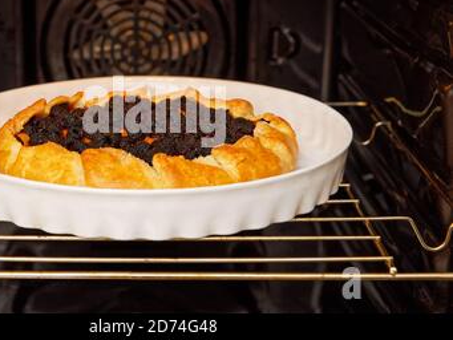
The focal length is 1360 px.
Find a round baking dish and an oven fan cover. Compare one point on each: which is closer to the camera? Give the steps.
Round baking dish: at (144, 205), depth ≈ 95.1 cm
Oven fan cover: at (134, 24), depth ≈ 131.4 cm
Comparison: 95.1 < 131.4
Answer: round baking dish
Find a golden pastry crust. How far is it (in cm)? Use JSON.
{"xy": [138, 171], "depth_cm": 99.7}
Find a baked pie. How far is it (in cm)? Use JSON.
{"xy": [148, 145], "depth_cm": 105.1}
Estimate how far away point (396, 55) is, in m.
1.171
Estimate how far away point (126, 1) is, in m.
1.319
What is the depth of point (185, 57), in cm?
133.1
